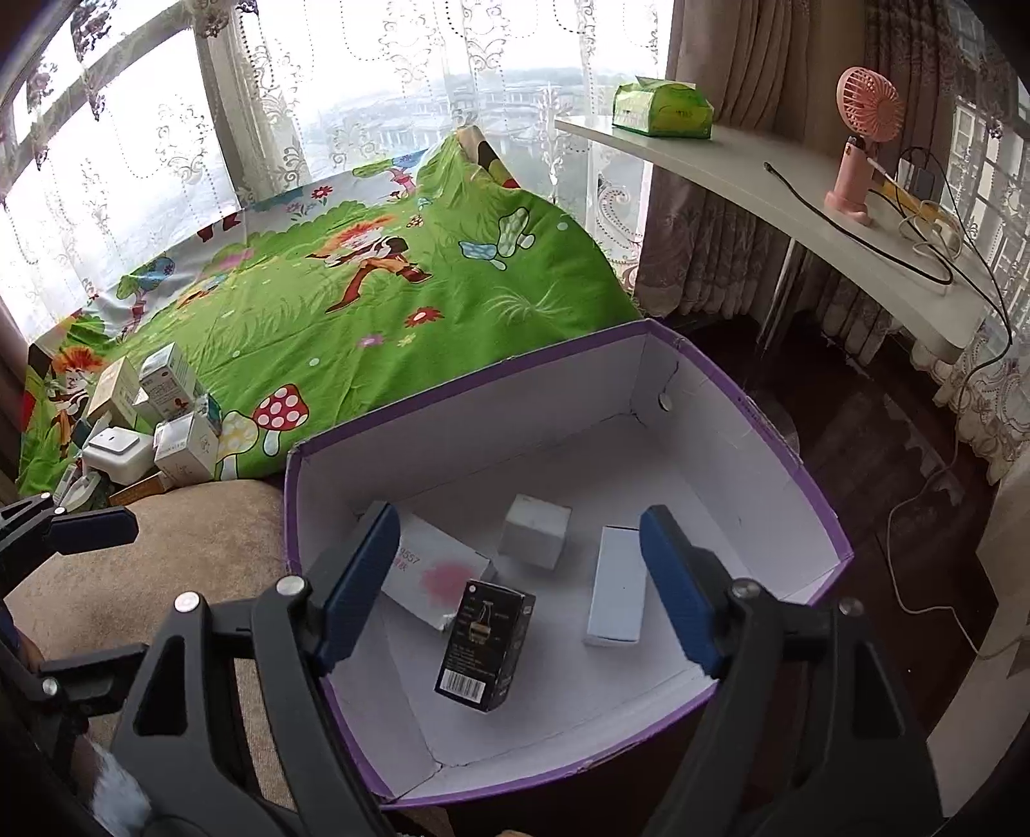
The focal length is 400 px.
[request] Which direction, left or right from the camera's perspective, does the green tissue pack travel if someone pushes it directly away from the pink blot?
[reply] right
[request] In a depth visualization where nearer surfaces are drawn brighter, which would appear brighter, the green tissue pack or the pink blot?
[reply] the pink blot
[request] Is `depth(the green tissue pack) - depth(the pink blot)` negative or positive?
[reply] positive
